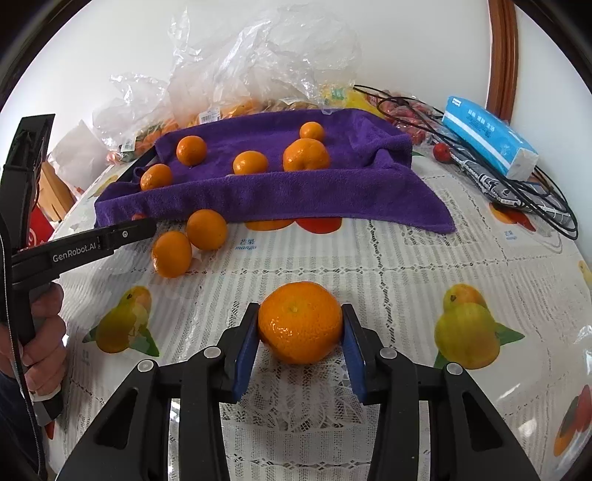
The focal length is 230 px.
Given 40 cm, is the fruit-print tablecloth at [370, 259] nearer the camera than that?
Yes.
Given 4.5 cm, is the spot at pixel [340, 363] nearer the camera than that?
No.
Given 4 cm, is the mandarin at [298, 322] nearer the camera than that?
No.
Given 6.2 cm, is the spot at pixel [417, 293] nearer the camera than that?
No.
